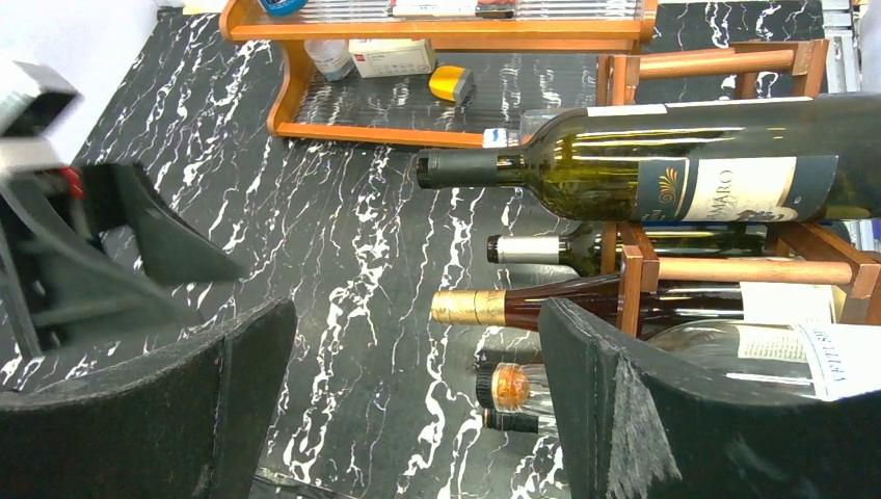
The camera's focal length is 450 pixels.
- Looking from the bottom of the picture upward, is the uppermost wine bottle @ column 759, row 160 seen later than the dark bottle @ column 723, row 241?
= yes
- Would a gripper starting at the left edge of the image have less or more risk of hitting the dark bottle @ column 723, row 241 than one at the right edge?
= less
